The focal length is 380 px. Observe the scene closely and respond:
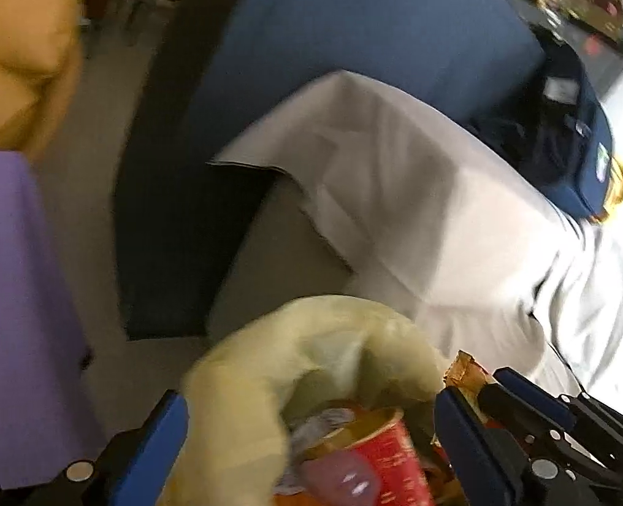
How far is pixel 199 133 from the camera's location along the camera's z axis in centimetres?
47.9

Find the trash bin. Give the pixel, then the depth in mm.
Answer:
(240, 447), 153 mm

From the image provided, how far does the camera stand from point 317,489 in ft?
0.604

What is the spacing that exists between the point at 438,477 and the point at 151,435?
0.240m

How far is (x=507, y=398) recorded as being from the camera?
16.8cm

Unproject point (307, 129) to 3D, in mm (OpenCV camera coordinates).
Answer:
(-5, -166, 484)

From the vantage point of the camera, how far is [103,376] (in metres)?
0.636

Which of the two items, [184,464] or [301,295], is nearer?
[184,464]

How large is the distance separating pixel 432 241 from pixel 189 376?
0.256m

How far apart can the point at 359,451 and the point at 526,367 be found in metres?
0.459

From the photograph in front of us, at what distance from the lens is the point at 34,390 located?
0.143 meters

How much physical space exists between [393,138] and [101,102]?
1.557 metres

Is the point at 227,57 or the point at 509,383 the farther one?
the point at 227,57

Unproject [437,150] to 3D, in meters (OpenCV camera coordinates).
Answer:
(0.124, -0.104, 0.351)

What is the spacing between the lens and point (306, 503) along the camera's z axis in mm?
181

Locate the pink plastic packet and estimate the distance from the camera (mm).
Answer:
[349, 503], 181 mm

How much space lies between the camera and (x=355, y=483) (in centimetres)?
18.3

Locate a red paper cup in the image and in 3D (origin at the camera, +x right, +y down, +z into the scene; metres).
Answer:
(398, 478), at (0.052, 0.131, 0.188)

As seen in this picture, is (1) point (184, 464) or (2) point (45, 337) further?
(2) point (45, 337)

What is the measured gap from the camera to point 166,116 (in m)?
0.542
